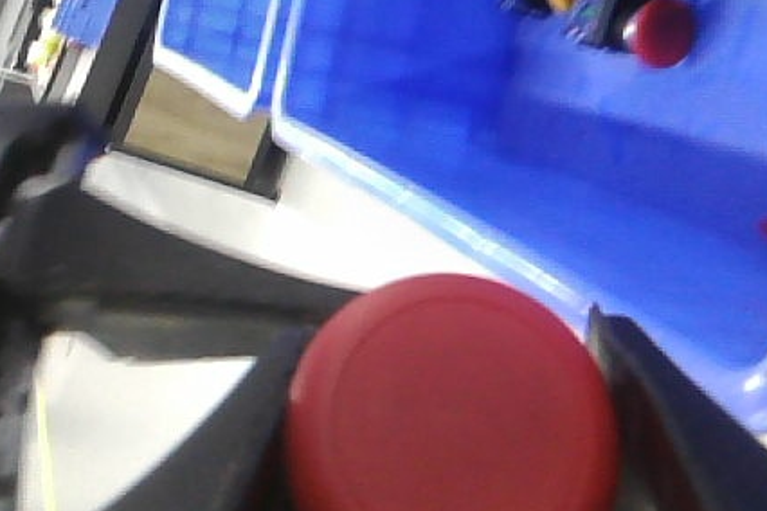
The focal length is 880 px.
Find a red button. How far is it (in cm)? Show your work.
Pixel: (452, 439)
Edges: (287, 438), (616, 438)
Apparent size = 616 - 287 = 329 px
True size ~ 3.6 cm
Distance = focal length * true size / apparent size = 880 * 3.6 / 329 = 9.6 cm
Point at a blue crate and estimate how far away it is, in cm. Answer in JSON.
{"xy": [609, 182], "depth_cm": 50.8}
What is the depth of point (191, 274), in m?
0.169
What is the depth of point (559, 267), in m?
0.281
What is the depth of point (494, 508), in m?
0.092
